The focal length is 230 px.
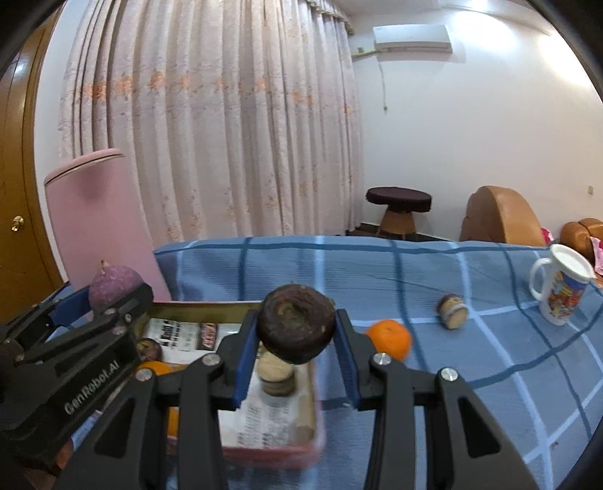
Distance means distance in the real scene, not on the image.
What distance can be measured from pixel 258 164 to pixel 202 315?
1.181 meters

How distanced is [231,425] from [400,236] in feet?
6.772

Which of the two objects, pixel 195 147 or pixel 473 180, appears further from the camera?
pixel 473 180

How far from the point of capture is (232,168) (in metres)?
1.156

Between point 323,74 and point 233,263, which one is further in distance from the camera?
point 323,74

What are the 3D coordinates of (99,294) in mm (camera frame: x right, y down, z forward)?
(-128, 24, 110)

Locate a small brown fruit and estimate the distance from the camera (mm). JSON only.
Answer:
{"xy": [452, 311], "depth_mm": 210}

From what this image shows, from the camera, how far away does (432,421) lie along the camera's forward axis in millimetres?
54

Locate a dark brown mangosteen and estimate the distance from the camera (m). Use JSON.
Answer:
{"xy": [296, 326], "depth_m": 0.105}

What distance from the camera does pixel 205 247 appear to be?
33.1 cm

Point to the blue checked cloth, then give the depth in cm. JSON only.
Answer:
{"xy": [377, 271], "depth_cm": 28.4}

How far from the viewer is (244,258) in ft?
1.022

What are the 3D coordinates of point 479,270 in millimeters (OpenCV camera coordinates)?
(269, 18, 257)

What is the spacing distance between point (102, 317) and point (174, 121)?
1.091 m

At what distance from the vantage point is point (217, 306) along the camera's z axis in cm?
23.3

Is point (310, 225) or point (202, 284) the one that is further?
point (310, 225)

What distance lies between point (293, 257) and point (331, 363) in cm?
14.9

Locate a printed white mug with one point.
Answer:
(562, 290)

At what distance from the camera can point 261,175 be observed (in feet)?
4.173

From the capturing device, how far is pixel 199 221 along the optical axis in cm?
106.7

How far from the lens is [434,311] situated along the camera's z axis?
249mm
